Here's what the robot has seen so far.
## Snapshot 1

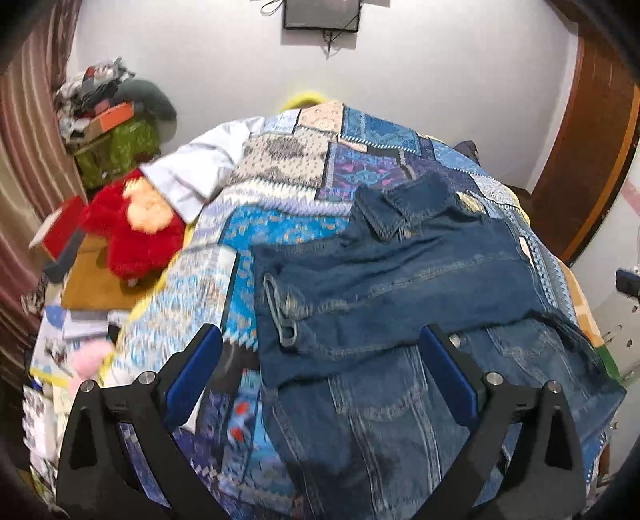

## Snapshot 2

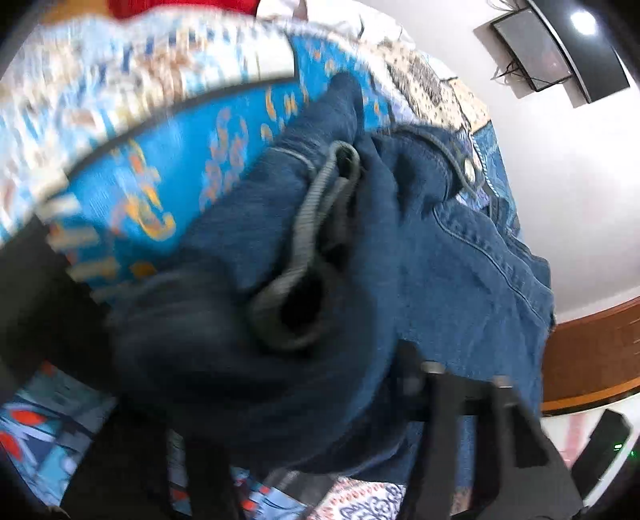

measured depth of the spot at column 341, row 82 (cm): 14.1
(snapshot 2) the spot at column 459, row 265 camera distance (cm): 17.2
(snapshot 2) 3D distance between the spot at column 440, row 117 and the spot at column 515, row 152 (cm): 114.6
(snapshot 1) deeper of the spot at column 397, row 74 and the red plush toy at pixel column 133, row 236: spot at column 397, row 74
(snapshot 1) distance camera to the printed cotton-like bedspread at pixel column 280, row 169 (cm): 53.3
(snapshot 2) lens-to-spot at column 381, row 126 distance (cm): 19.0
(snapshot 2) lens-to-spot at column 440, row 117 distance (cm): 32.0
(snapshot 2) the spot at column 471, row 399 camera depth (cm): 6.3
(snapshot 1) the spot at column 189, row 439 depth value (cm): 18.8
